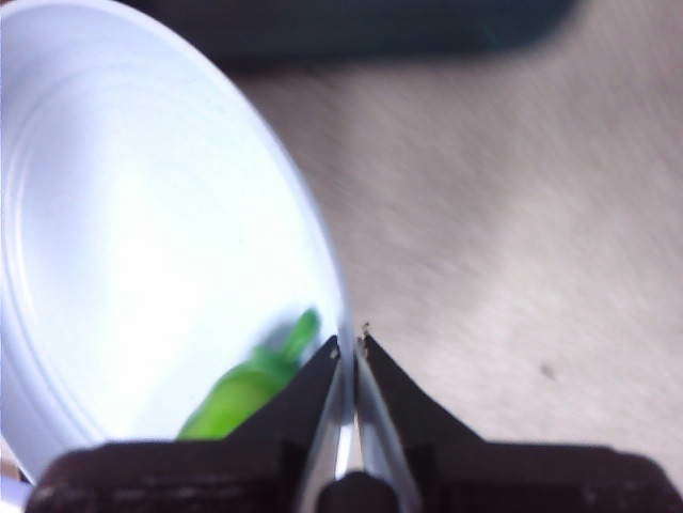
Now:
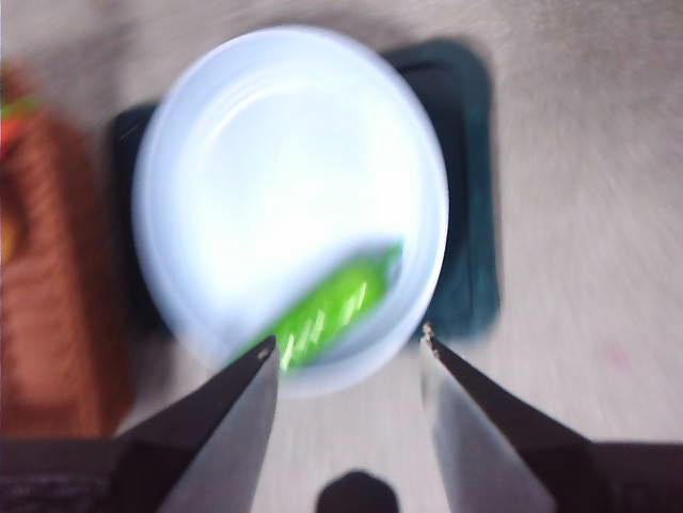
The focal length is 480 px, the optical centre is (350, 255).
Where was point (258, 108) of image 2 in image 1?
out of view
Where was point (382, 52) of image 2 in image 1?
out of view
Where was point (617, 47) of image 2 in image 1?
out of view
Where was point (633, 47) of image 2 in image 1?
out of view
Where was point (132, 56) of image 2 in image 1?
out of view
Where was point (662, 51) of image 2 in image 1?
out of view
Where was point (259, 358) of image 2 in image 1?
on the gripper
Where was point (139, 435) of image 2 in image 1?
on the gripper
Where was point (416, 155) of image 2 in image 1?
out of view
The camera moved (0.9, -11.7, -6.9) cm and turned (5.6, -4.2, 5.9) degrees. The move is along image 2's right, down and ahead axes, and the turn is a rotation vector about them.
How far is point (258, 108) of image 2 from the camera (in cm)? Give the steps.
Match in image 1: out of view, so can't triangulate
Depth ≈ 28.2 cm
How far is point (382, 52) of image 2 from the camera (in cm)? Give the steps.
Match in image 1: out of view, so can't triangulate
Depth ≈ 25.2 cm
